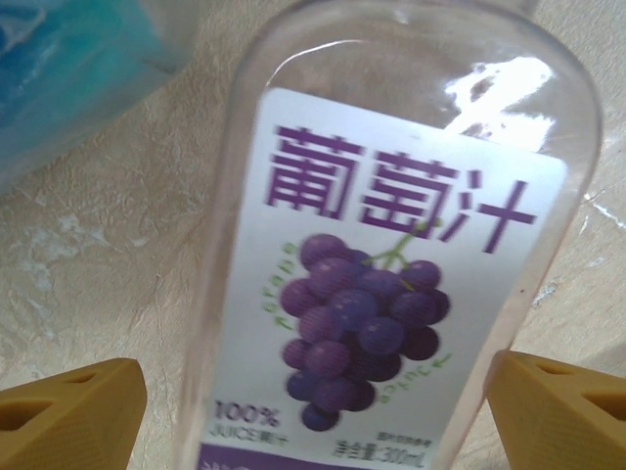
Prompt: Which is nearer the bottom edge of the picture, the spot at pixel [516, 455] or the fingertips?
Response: The spot at pixel [516, 455]

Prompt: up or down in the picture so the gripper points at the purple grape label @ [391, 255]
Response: Up

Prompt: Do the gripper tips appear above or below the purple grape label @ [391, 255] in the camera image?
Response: Below

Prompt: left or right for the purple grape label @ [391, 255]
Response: Right

